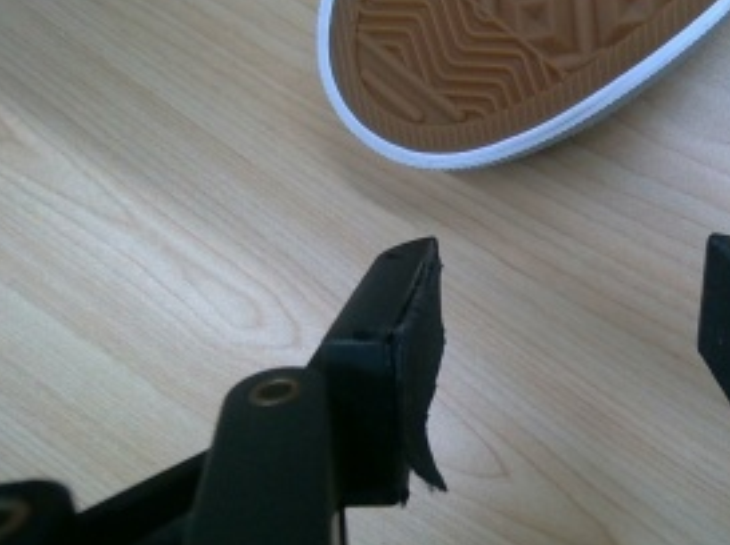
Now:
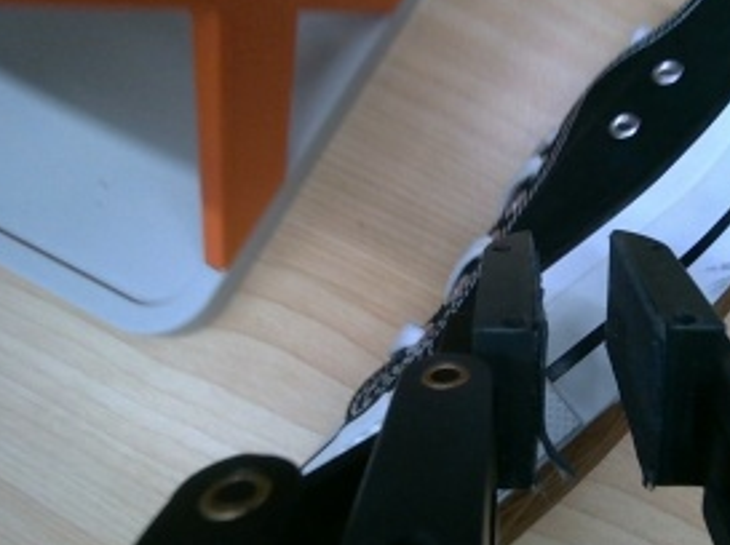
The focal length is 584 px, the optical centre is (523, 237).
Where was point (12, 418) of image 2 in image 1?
[179, 54]
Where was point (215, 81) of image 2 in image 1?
out of view
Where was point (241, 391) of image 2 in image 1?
hidden
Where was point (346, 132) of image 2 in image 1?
out of view
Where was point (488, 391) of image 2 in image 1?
on the gripper
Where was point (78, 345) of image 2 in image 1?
out of view
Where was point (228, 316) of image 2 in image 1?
out of view
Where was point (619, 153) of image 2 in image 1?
out of view
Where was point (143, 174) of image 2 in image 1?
out of view
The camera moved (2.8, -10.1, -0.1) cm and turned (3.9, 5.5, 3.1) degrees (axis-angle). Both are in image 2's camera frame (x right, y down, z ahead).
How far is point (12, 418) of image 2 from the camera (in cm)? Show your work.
Match in image 1: (179, 54)
Lens distortion: small
Corrected for the turn = (179, 54) rotated by (-3.9, -5.5, -3.1) degrees = (97, 108)
Parallax in y = 108 - 418 = -310 px
Pixels from centre = 108 - 237 = -129 px
Depth = (focal length * move down - pixels from centre * move ahead) / parallax = (584 * (-10.1) - (-129) * (-0.1)) / (-310) = (-5898.4 - 12.9) / (-310) = -5911.3 / (-310) = 19.1 cm
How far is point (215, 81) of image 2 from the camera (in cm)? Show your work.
Match in image 1: out of view, so can't triangulate
Depth by eye: about 13.9 cm
